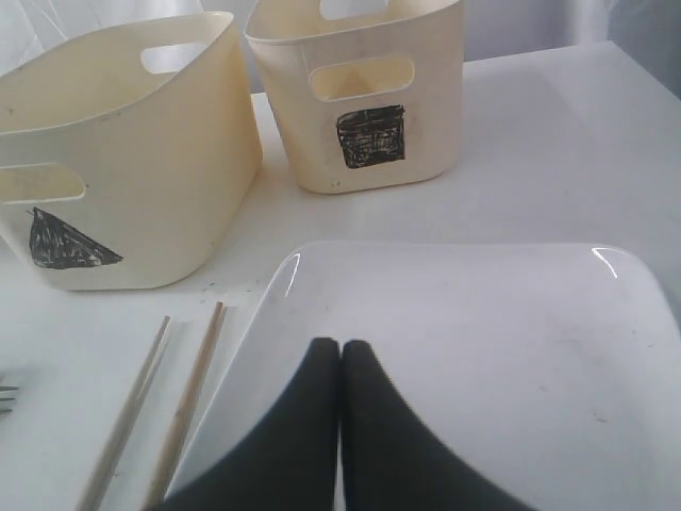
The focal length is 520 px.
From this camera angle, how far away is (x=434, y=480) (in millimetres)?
62

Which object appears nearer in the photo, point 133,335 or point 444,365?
point 444,365

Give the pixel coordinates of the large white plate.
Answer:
(479, 319)

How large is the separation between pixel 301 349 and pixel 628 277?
207mm

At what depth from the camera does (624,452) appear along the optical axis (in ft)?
0.808

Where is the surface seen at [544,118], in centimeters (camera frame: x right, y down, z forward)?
(20.0, -11.2, 51.5)

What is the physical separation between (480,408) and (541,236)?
15.1cm

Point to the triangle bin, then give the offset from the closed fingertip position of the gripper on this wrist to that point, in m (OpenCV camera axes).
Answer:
(139, 182), offset (-0.134, -0.067, 0.236)

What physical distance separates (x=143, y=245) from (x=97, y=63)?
0.254 metres

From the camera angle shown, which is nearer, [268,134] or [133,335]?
[133,335]

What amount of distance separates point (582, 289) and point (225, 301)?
243 mm

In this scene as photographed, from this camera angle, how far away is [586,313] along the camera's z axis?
1.029ft

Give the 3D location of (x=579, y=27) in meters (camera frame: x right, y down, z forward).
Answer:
(0.309, -0.266, 0.682)

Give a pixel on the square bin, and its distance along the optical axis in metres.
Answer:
(374, 96), 0.403 metres

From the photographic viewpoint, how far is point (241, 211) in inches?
19.24

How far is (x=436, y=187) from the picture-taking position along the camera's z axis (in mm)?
456

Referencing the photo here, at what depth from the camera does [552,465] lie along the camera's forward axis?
0.247 meters

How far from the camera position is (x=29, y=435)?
0.324 m

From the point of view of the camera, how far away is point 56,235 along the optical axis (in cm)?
38.2
